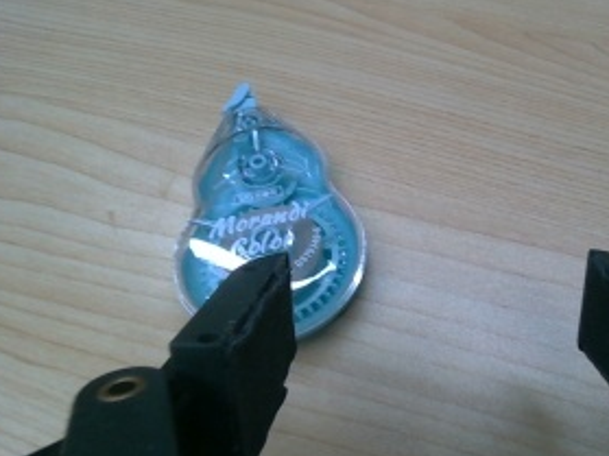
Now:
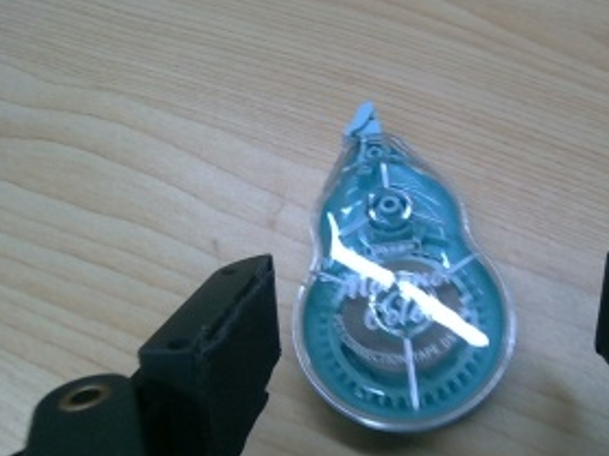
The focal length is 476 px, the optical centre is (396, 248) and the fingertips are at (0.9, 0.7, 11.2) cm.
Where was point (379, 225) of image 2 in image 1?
[250, 180]
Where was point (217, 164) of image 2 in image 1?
[114, 149]
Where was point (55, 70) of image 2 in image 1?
out of view
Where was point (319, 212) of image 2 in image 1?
[199, 176]
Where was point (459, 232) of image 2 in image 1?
[321, 181]
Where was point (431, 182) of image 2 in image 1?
[297, 142]
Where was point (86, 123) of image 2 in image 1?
out of view
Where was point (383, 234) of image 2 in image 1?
[252, 187]
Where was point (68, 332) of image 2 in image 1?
out of view
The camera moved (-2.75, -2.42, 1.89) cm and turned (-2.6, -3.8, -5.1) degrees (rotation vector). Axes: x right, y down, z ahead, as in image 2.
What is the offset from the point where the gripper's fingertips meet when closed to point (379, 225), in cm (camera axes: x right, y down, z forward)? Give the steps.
In image 1: (250, 180)
Lens distortion: small
With the camera's turn undone = (250, 180) rotated by (2.6, 3.8, 5.1) degrees = (290, 148)
Disparity in x = 290 - 379 = -89 px
Pixels from centre = 290 - 396 = -106 px
Depth = (focal length · move right - pixels from centre · move ahead) / disparity = (476 · (-2.75) - (-106) · 1.89) / (-89) = (-1309 - (-200.34)) / (-89) = -1108.66 / (-89) = 12.5 cm
Right of the camera = (x - centre x) · depth / focal length = (379 - 396) · 12.5 / 476 = -0.4 cm
Down from the camera = (y - centre y) · depth / focal length = (225 - 248) · 12.5 / 476 = -0.6 cm
Offset = (right, down, depth) - fingertips = (-0.4, -0.6, 12.5) - (0.9, 0.7, 11.2) = (-1.3, -1.3, 1.3) cm
Is that point where the fingertips would close? no
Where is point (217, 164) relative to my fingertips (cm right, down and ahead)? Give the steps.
In image 1: (114, 149)
Lens distortion: small
With the camera's turn undone = (114, 149) rotated by (2.6, 3.8, 5.1) degrees = (163, 107)
Disparity in y = 107 - 164 = -57 px
Pixels from centre = 107 - 248 = -141 px
Depth = (focal length · move down - pixels from centre · move ahead) / disparity = (476 · (-2.42) - (-141) · 1.89) / (-57) = (-1151.92 - (-266.49)) / (-57) = -885.43 / (-57) = 15.5 cm
Right of the camera = (x - centre x) · depth / focal length = (217 - 396) · 15.5 / 476 = -5.8 cm
Down from the camera = (y - centre y) · depth / focal length = (164 - 248) · 15.5 / 476 = -2.7 cm
Offset = (right, down, depth) - fingertips = (-5.8, -2.7, 15.5) - (0.9, 0.7, 11.2) = (-6.7, -3.4, 4.3) cm
Is that point where the fingertips would close? no
